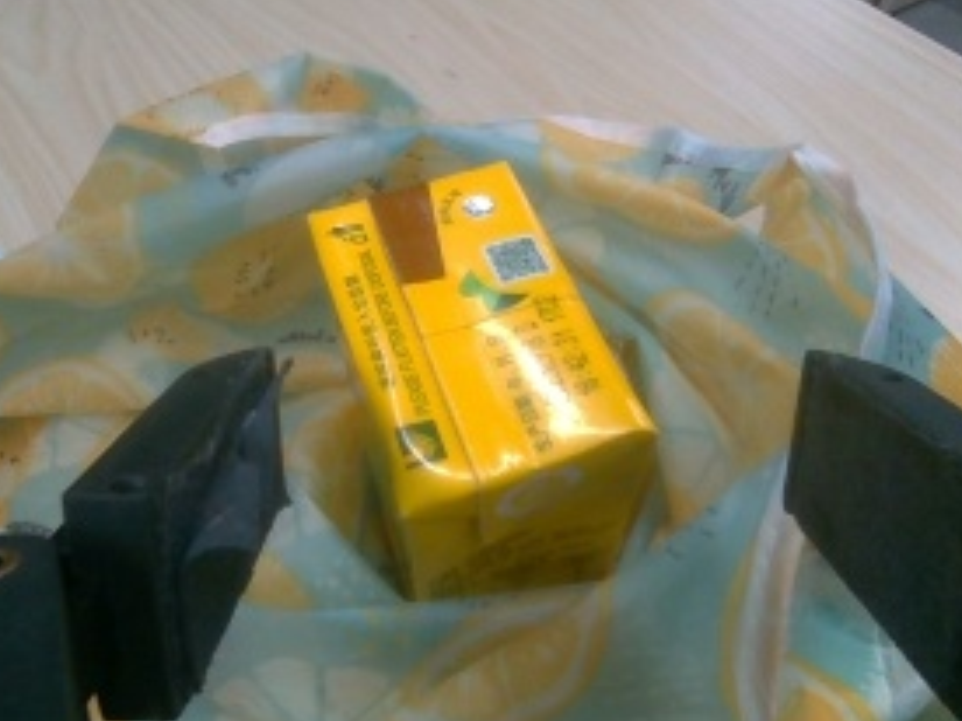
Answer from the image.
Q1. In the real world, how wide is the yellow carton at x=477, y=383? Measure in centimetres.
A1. 4.0 cm

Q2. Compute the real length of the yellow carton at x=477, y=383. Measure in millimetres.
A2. 80 mm

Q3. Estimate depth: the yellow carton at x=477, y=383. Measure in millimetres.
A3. 121 mm

